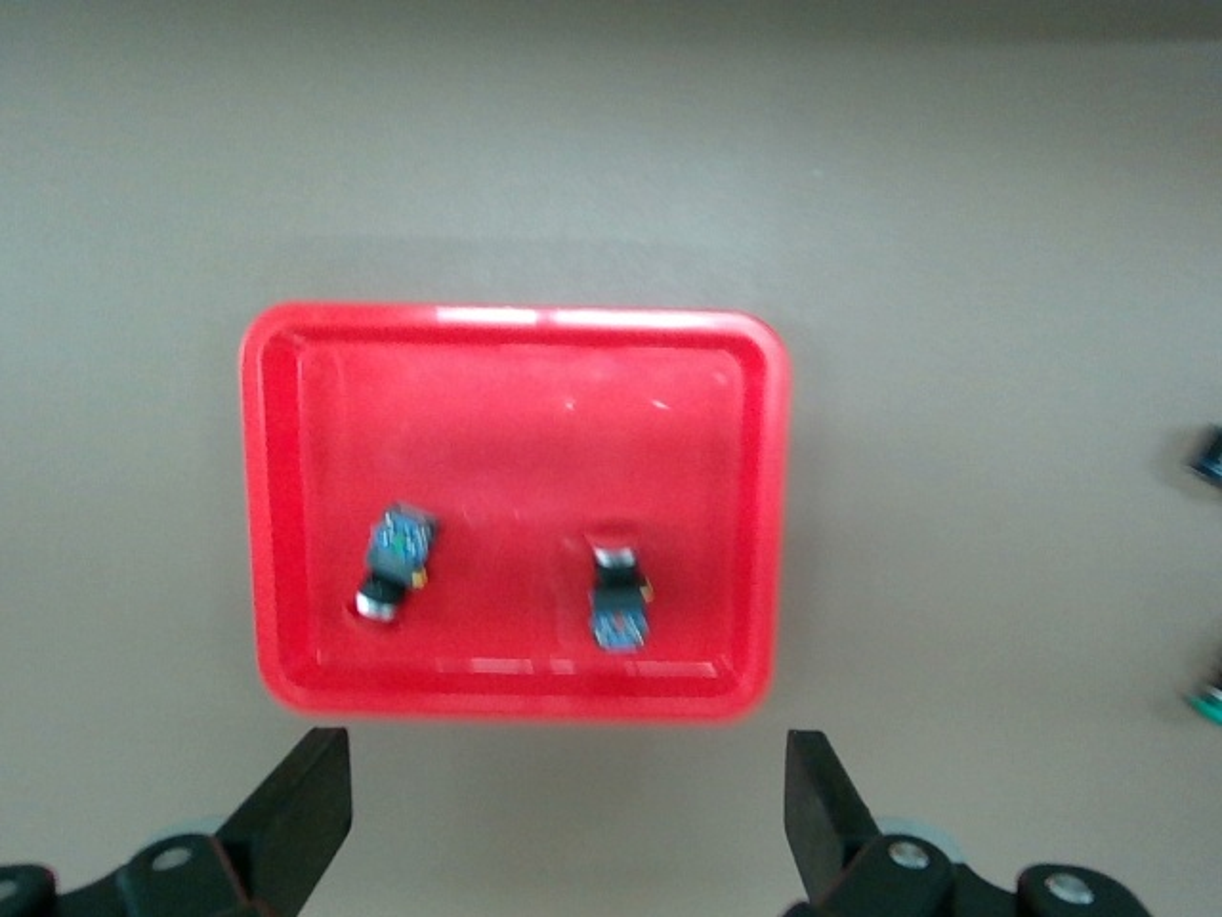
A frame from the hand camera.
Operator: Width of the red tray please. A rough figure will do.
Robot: Just about 0.33 m.
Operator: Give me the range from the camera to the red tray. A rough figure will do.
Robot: I'd estimate 0.48 m.
